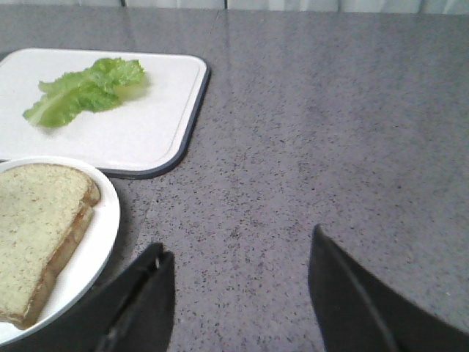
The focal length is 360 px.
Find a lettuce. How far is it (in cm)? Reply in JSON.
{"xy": [86, 89], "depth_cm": 44.5}
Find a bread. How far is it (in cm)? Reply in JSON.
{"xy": [47, 199], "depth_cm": 31.7}
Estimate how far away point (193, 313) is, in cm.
27.2
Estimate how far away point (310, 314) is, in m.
0.270
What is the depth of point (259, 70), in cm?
51.0
